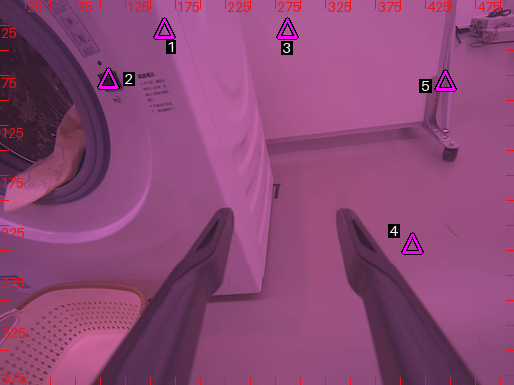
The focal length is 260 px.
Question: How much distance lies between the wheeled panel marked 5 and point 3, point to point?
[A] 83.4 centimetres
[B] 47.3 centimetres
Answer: B

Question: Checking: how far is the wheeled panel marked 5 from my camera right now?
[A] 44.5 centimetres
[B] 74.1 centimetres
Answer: B

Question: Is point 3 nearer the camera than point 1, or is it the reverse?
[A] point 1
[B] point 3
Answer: A

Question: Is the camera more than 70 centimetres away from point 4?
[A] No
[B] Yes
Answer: A

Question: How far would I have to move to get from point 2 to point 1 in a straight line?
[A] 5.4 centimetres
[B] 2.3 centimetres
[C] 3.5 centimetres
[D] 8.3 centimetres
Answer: D

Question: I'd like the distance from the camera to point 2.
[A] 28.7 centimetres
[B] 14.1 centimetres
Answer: A

